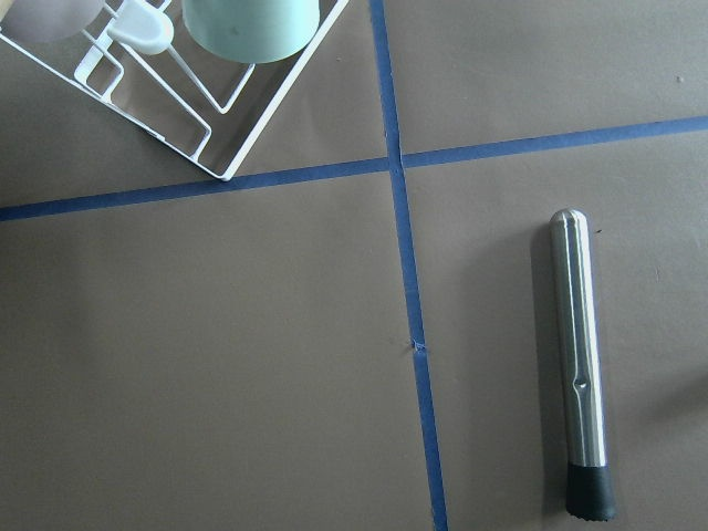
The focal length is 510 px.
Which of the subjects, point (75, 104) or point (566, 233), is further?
point (75, 104)

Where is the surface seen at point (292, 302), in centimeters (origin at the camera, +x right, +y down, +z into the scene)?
(-4.4, 2.4, 36.8)

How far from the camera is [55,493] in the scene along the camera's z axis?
1.220 feet

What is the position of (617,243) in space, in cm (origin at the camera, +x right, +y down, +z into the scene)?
(18.5, -1.7, 36.2)

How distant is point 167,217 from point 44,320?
0.383 feet

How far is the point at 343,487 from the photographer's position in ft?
1.204

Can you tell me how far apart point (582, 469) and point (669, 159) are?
223 mm

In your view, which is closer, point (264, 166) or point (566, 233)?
point (566, 233)

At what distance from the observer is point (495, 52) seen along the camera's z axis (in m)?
0.365

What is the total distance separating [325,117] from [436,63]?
8.7cm

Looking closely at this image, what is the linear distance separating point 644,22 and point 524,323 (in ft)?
0.751

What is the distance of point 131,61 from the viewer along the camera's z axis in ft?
1.210

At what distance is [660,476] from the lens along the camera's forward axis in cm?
36.1

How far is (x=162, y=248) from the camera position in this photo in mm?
371

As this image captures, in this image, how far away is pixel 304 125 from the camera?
14.50 inches

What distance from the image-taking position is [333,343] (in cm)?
36.8

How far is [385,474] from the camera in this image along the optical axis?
36.6 centimetres

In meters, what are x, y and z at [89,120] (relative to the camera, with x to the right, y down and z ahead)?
(-0.192, -0.108, 0.372)

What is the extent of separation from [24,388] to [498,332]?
344 millimetres

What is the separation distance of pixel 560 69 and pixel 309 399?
29.5 cm
